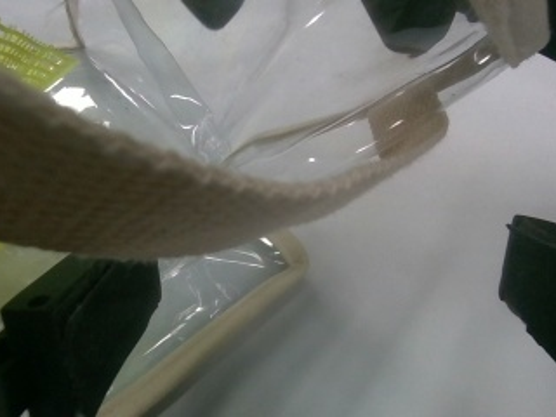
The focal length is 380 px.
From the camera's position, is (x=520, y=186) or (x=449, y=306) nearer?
(x=449, y=306)

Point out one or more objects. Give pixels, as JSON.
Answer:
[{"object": "beige strap", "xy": [99, 198]}]

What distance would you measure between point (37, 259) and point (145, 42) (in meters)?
0.21

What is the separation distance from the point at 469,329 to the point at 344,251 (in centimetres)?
7.3

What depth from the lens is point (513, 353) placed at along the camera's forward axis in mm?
179

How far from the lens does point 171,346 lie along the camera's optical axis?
146 mm

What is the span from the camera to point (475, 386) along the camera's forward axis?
0.16 meters

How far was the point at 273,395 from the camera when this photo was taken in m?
0.14

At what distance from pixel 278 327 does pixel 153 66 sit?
219 millimetres

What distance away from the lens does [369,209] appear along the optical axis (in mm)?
226

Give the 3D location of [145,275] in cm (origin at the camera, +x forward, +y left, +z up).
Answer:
(8.0, 2.8, -1.4)

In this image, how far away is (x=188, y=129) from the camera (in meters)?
0.24

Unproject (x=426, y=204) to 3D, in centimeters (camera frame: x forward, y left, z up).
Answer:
(24.0, -9.6, 0.3)

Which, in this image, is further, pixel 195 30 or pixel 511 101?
pixel 511 101

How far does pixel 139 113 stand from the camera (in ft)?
0.80

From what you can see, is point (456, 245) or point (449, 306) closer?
point (449, 306)

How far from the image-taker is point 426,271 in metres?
0.20

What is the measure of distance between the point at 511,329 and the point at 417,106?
0.454 feet
